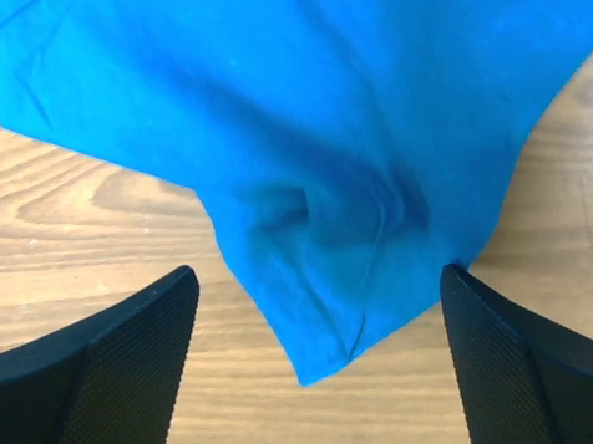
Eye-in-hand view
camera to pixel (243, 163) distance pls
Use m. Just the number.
0.156
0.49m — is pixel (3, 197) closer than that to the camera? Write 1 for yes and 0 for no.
1
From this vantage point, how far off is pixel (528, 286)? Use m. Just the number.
0.149
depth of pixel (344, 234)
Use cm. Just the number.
15.8
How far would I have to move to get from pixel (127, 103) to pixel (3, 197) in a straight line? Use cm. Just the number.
9.0
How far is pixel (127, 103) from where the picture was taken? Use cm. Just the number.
16.4
